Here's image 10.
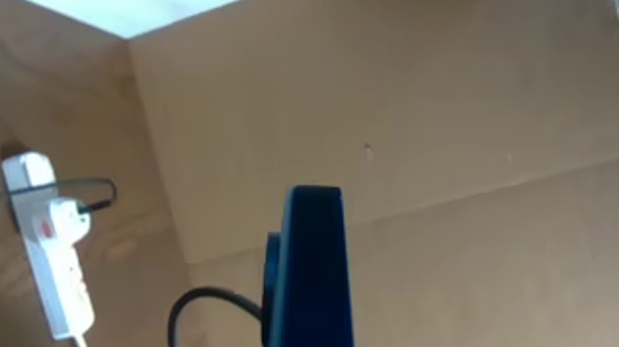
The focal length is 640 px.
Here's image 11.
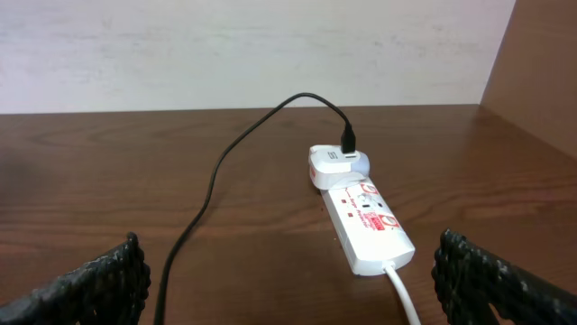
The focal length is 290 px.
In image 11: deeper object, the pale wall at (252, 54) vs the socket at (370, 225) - the pale wall
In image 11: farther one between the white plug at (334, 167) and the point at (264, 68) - the point at (264, 68)
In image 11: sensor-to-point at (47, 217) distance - 12.9 inches
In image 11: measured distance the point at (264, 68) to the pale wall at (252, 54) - 1.3 inches
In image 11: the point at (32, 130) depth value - 19.6 inches
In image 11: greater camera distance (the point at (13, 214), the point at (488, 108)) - the point at (488, 108)
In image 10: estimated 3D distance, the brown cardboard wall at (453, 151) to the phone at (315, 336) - 37.3 inches
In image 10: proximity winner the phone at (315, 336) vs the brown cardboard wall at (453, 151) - the phone
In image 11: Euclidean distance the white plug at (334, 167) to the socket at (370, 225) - 3.0 inches
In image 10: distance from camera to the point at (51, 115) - 32.1 inches
